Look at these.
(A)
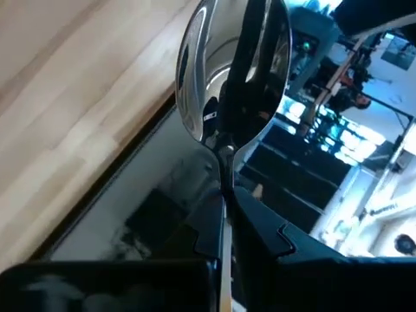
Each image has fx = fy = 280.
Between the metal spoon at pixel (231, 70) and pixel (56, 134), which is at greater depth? pixel (56, 134)
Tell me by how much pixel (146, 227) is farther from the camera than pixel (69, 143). 226.3cm
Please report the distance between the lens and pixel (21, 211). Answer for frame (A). 37.9cm
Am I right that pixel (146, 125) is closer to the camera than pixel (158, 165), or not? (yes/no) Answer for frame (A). yes
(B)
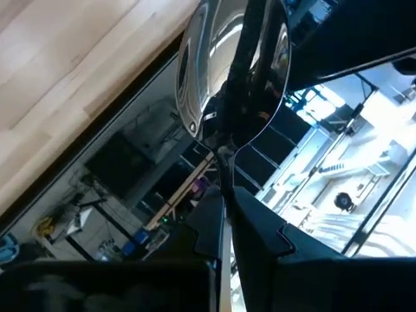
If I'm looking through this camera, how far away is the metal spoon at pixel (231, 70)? 10.1cm
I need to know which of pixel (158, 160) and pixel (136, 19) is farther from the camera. pixel (158, 160)
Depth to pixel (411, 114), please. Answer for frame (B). 395.1cm
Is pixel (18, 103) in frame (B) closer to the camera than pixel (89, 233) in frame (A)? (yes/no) yes
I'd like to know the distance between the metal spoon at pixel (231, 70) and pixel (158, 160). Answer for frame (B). 279.0cm
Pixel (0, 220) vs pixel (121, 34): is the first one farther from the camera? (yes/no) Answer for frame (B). yes
